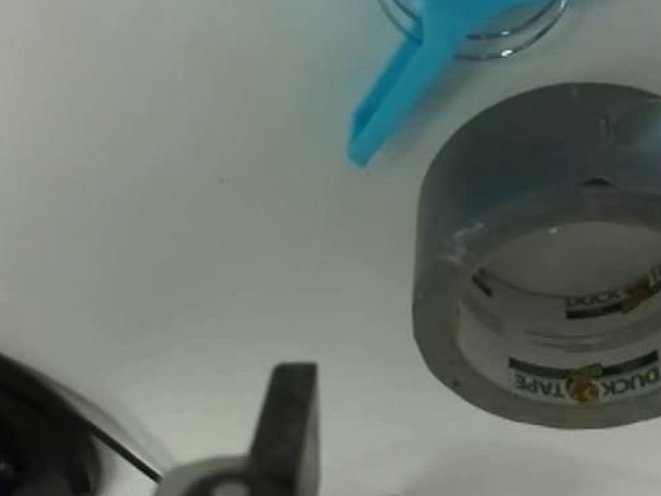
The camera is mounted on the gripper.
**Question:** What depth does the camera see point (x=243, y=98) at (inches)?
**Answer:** 11.9 in

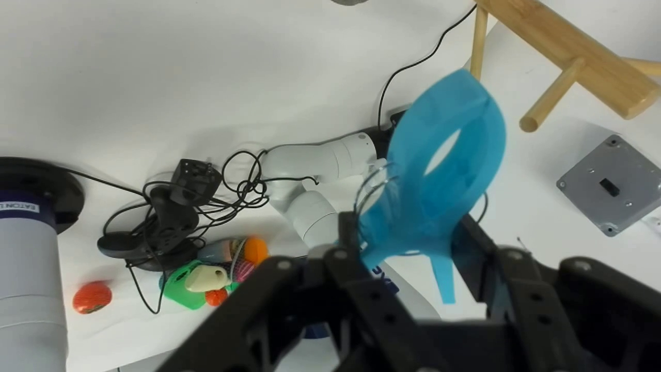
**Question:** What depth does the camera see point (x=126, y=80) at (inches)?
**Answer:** 17.3 in

